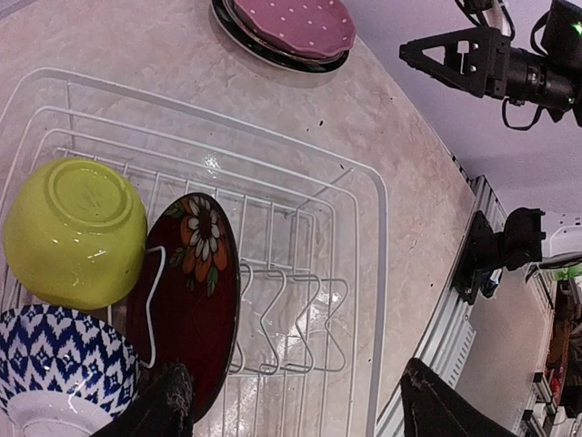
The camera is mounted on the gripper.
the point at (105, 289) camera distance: 17.2 cm
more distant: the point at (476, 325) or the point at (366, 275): The point at (476, 325)
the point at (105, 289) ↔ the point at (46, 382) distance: 7.0 cm
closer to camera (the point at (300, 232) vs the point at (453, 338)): The point at (300, 232)
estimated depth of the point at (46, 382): 11.7 cm
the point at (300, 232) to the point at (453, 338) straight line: 32.3 cm
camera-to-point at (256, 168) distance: 35.4 cm
